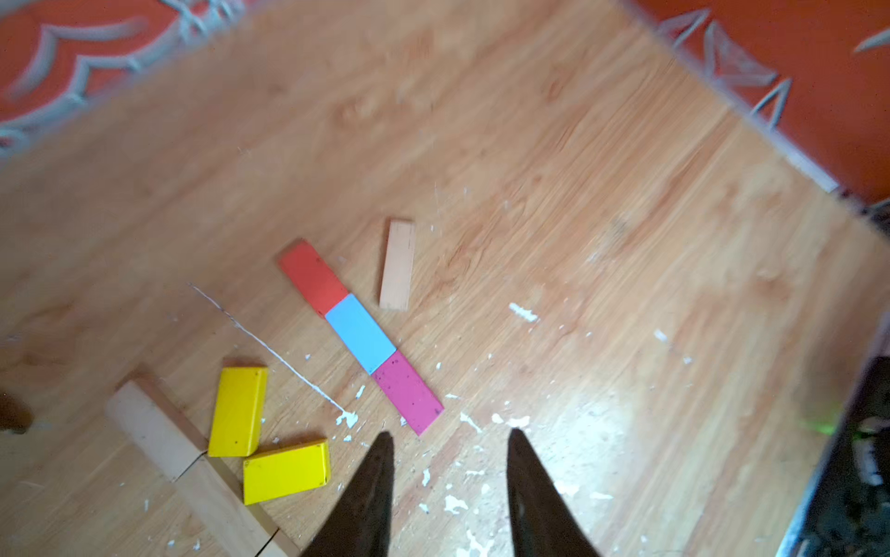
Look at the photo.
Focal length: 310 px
**Tell me how wide the blue block at (350, 320) is. I need it in inches. Return JSON.**
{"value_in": 1}

**Compute the depth of the red block at (301, 262) in camera coordinates. I need it in inches. Return JSON.**
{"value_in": 11}

**What's the real length of the magenta block at (397, 378), longest dimension? I need it in inches. Return JSON.**
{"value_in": 2}

**How far does the magenta block at (397, 378) lie from the point of view of this shot? I need it in inches. Return JSON.**
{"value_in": 10}

